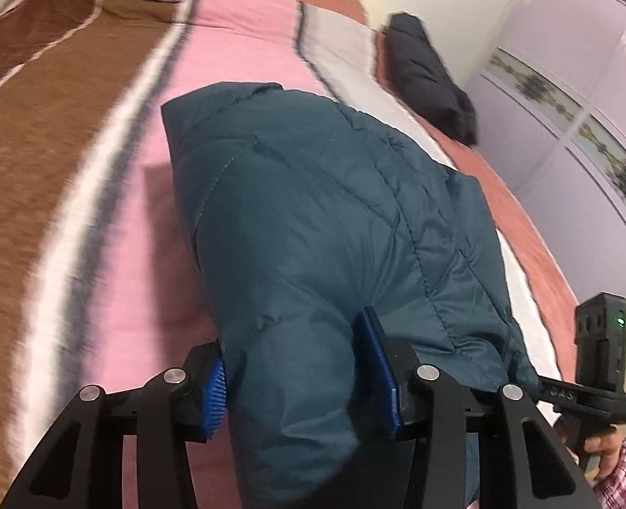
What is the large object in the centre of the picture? A teal quilted garment
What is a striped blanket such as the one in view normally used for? Keeping warm or covering a bed
How distant is the striped blanket located at (63, 181) from the teal puffer jacket located at (327, 200)? Measured in 3D, the distance from the teal puffer jacket located at (327, 200) to the striped blanket located at (63, 181) is 10.3 inches.
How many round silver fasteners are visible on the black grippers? There are four round silver fasteners.
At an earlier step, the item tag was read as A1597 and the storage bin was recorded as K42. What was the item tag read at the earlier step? A1597
